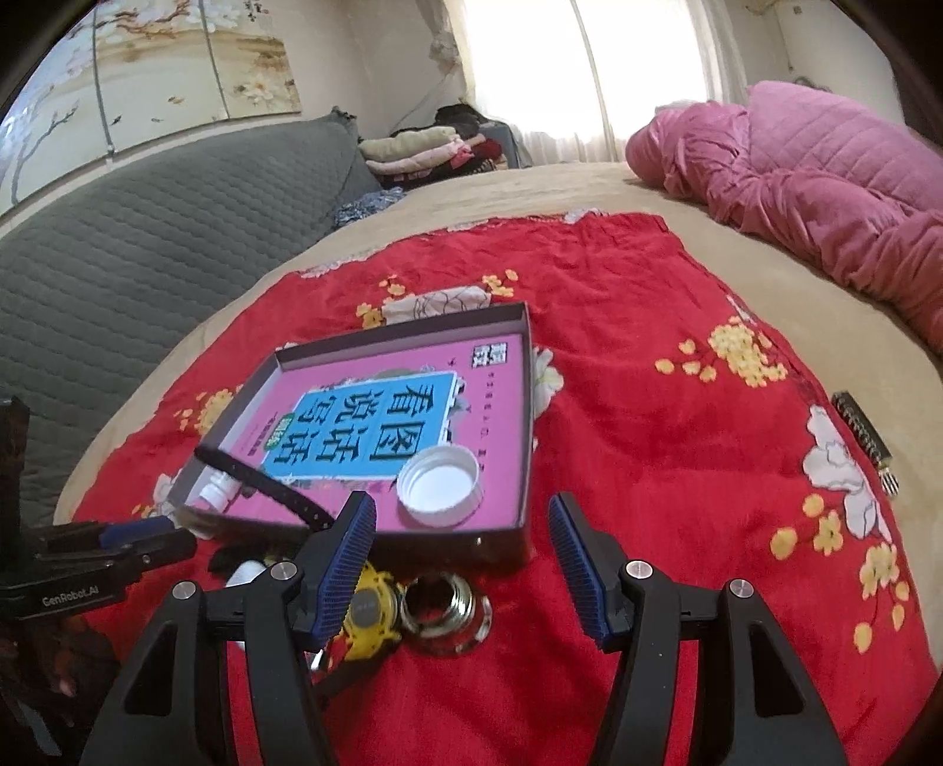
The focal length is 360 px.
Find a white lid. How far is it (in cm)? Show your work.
Position in the image: (440, 482)
Endpoints: (397, 493), (479, 479)
Apparent span = sqrt((479 - 397)^2 + (493 - 479)^2) = 83 px
Real span: about 4.9 cm
Distance = focal length * real span / apparent span = 360 * 4.9 / 83 = 21.3 cm
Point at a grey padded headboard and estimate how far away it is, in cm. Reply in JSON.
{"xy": [178, 240], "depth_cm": 68.4}
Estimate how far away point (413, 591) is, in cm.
15.4
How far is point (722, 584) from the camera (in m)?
0.126
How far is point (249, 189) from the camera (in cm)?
91.5
